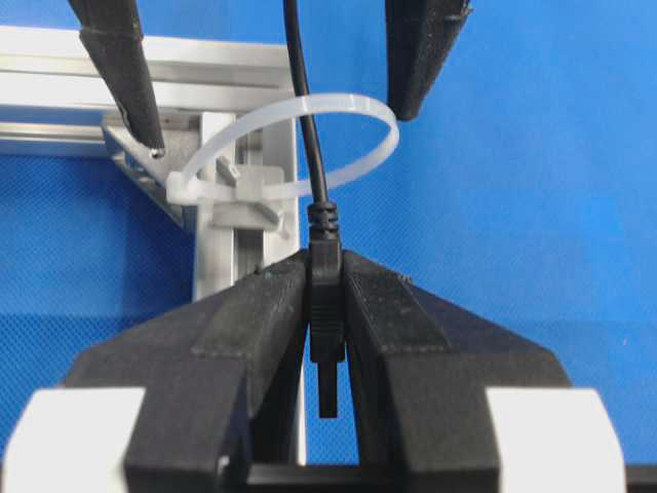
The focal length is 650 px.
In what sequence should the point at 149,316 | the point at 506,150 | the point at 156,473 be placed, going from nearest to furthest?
the point at 156,473 → the point at 149,316 → the point at 506,150

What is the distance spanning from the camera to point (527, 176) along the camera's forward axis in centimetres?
24.9

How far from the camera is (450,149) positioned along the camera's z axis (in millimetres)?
248

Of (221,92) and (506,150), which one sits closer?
(221,92)

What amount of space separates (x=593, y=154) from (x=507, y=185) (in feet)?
0.142

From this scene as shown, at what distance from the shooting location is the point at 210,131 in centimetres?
20.0

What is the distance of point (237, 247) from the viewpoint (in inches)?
7.48

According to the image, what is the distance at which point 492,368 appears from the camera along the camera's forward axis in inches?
2.86

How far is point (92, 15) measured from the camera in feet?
0.399

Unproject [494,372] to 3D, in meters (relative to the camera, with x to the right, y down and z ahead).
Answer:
(0.020, 0.014, 0.072)

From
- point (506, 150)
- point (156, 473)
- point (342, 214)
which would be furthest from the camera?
point (506, 150)

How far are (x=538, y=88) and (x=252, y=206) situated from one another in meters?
0.149

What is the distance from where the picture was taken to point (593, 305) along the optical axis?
0.746 feet

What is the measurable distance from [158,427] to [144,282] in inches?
5.70

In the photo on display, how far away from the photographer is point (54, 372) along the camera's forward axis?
0.188 meters

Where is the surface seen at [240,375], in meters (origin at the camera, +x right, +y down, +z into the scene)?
(-0.008, 0.015, 0.073)

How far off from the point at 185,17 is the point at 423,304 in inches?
7.66

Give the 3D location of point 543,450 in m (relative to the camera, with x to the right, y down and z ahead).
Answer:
(0.022, 0.020, 0.062)

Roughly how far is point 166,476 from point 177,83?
0.167 m

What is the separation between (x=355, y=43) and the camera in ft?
0.869

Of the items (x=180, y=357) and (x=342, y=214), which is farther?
(x=342, y=214)

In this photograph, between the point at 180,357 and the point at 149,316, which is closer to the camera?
the point at 180,357

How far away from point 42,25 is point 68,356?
0.130 meters
